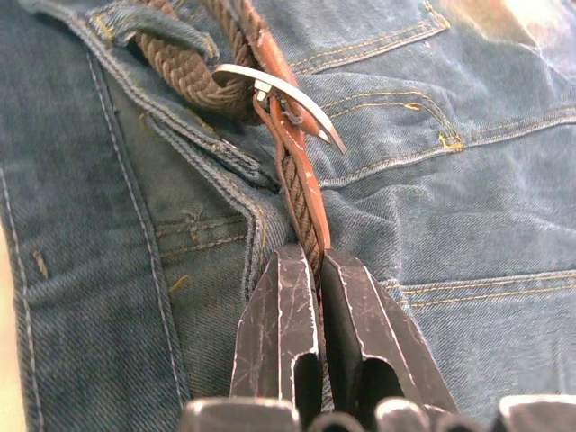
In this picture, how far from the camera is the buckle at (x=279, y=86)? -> 0.103m
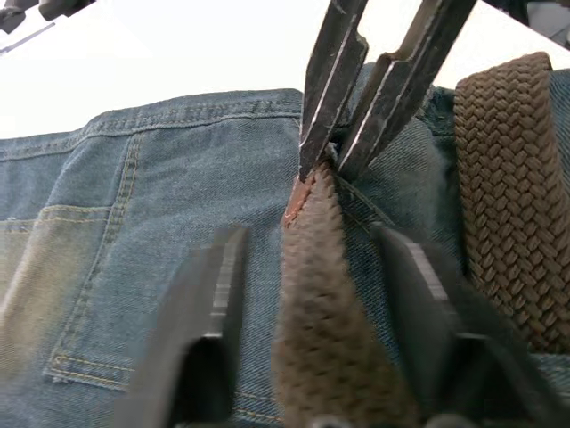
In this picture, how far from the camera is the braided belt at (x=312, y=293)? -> 0.082m
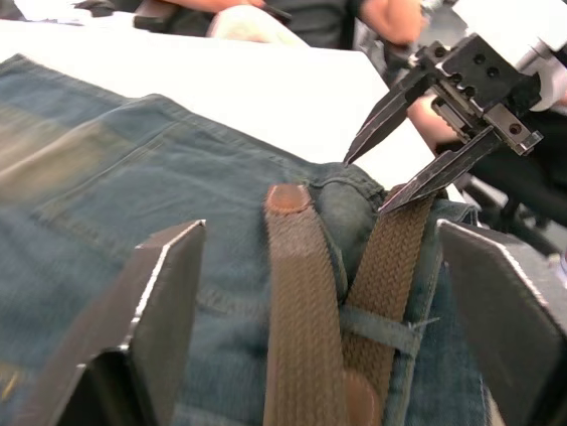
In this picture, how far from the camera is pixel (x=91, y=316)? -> 0.065m
